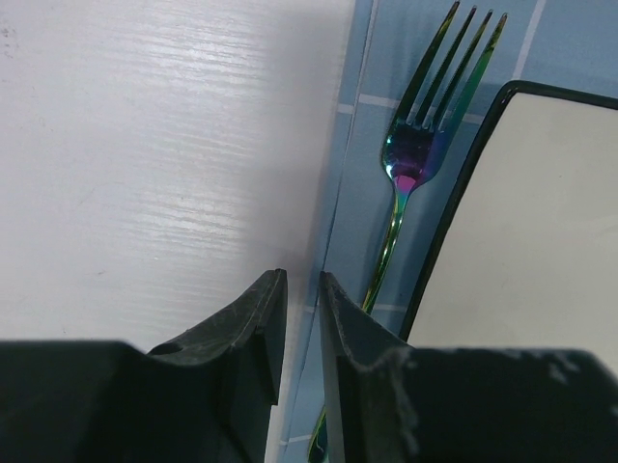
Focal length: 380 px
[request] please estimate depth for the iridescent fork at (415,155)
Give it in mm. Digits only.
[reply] 138
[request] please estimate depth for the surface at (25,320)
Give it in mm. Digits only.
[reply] 163
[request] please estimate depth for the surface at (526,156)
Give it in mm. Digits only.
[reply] 135
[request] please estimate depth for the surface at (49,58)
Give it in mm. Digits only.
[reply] 125
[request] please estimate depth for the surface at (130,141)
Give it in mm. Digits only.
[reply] 136
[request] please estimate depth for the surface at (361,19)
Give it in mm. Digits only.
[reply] 123
